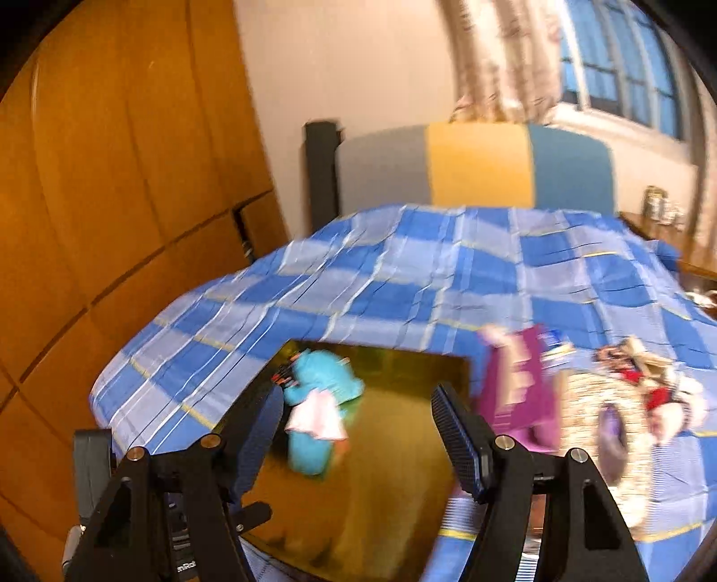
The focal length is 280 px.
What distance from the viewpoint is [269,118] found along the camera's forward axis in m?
1.165

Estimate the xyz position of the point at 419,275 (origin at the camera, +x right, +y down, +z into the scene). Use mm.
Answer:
(144, -87, 620)

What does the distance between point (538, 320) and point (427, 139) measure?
780 mm

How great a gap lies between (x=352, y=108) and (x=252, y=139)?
1.812ft

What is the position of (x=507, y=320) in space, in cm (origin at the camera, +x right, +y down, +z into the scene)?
(25.7, 1.1, 41.9)

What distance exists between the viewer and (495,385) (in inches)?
7.26

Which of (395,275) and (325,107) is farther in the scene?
(325,107)

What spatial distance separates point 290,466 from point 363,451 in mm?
90

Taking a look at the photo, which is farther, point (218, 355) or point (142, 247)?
point (142, 247)

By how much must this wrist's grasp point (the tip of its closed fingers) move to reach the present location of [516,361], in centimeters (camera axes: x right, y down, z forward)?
(12.0, 0.0, 5.2)

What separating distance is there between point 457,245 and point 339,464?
562mm

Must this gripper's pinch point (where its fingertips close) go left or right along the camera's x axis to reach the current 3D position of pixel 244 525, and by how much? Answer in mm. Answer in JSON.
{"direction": "left", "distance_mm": 84}

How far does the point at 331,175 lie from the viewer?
3.626ft

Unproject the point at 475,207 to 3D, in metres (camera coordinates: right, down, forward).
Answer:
(0.385, -0.345, 0.792)

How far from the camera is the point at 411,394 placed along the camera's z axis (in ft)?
1.131

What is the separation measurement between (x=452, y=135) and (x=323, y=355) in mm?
920

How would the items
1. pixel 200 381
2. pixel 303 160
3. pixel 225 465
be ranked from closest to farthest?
pixel 225 465 < pixel 200 381 < pixel 303 160

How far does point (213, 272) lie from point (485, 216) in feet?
3.542

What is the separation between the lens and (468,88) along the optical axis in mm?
774

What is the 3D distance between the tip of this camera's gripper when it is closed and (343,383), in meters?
0.207

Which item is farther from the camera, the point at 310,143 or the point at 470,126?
the point at 310,143

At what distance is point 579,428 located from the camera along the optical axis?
0.493 feet

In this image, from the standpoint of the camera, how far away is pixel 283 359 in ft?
1.318

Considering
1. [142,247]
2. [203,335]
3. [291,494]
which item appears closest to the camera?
[291,494]

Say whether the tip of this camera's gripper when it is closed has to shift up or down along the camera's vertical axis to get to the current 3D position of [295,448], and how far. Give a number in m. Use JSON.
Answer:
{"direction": "down", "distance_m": 0.109}

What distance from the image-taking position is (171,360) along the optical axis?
1.714 ft

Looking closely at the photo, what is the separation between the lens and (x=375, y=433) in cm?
30.9
